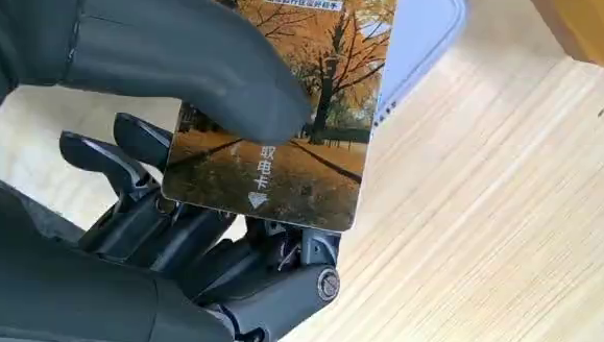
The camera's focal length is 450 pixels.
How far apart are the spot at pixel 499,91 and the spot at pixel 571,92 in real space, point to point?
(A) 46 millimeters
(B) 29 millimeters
(A) 46 millimeters
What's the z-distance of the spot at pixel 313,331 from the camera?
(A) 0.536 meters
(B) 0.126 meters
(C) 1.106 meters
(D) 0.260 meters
(D) 0.260 meters
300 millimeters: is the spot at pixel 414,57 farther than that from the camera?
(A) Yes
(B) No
(B) No
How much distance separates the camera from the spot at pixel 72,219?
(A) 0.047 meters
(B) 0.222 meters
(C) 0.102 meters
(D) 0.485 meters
(B) 0.222 meters
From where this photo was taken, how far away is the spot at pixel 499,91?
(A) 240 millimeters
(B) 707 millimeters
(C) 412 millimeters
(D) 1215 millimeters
(A) 240 millimeters
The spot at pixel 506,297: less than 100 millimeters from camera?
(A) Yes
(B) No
(B) No
